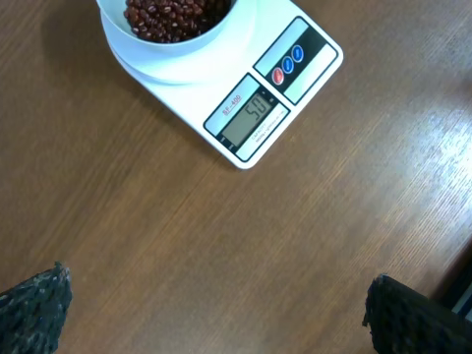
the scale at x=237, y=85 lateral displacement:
1.3 centimeters to the right.
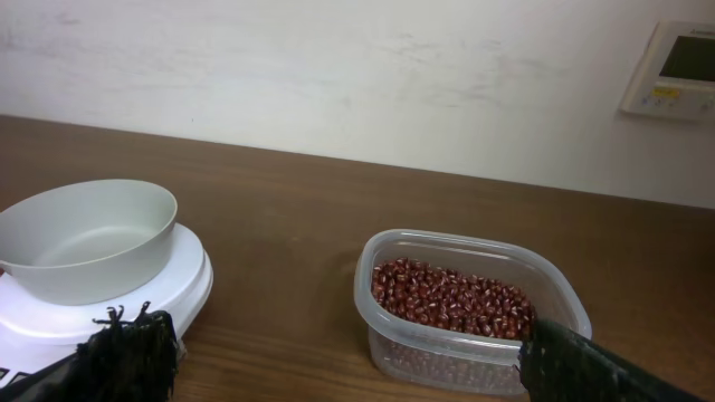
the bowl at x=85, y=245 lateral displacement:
23.2 centimeters to the left.
